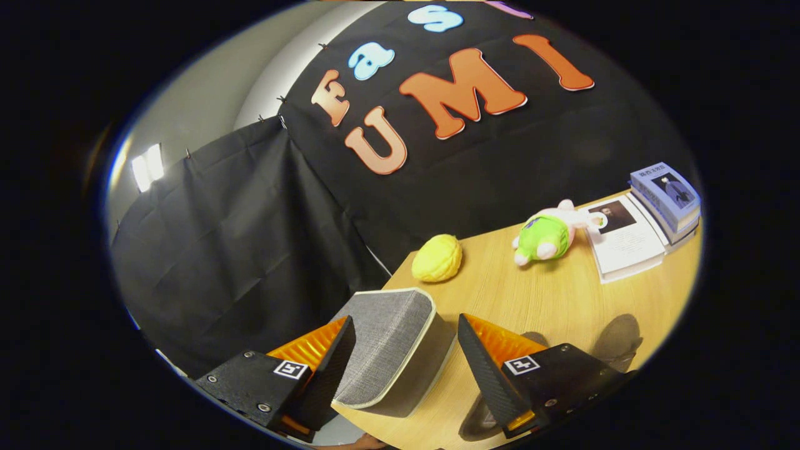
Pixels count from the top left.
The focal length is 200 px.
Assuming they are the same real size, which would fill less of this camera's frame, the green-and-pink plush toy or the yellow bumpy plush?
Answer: the yellow bumpy plush
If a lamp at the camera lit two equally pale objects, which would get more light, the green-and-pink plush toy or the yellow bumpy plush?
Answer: the green-and-pink plush toy
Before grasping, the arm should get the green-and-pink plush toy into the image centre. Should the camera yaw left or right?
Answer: right
